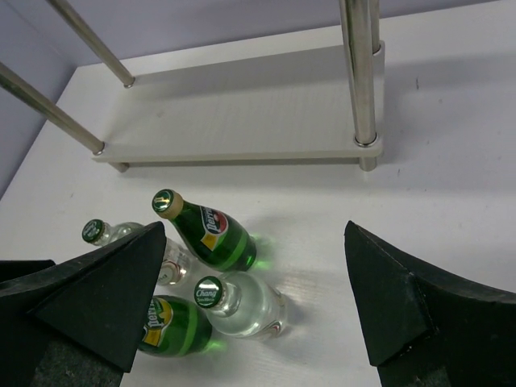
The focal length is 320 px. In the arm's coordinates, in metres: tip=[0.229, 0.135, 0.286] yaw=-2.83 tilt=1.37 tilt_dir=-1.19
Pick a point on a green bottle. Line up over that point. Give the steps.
Green bottle: pixel (210, 233)
Going straight down, the gripper lands at: (340, 309)
Offset right in the picture ≈ -0.117 m
Offset up in the picture ≈ 0.069 m
Picture right, in the arm's axes = (cos(yaw), sin(yaw)) = (cos(-2.83), sin(-2.83)) = (-0.952, -0.307)
Picture up, in the arm's axes = (-sin(yaw), cos(yaw)) = (0.307, -0.952)
Move = offset right × picture right + offset up × picture up = -0.117 × (-0.952, -0.307) + 0.069 × (0.307, -0.952) = (0.133, -0.030) m
New position = tip + move = (0.229, 0.135) + (0.133, -0.030) = (0.362, 0.105) m
Distance to move = √(0.133² + (-0.030)²) = 0.136 m
Lined up already (within 0.02 m)? 0.136 ≥ 0.02, so no
